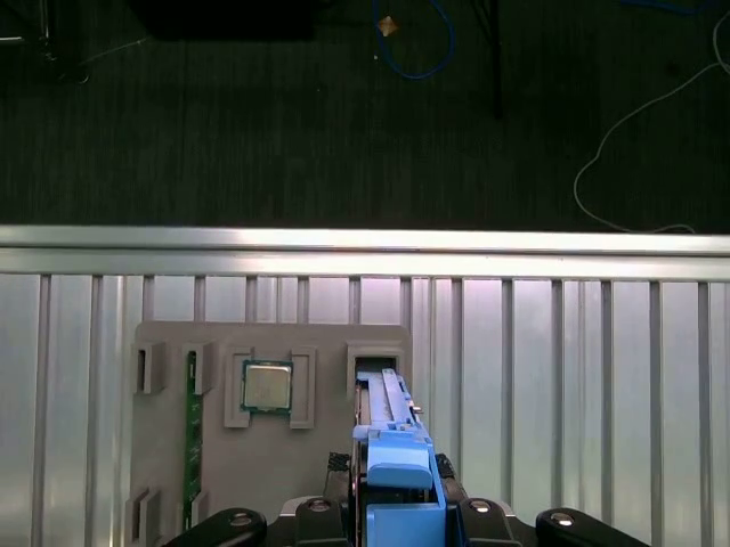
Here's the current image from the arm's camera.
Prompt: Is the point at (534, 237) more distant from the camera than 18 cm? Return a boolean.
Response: True

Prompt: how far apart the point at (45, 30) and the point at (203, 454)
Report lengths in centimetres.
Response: 124.3 cm.

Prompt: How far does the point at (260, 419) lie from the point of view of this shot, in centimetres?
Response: 33.4 cm.

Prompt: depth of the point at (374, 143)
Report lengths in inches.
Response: 46.3 in.

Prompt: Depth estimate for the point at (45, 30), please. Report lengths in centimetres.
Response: 108.7 cm.

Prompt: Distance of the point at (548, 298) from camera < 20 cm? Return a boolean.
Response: False

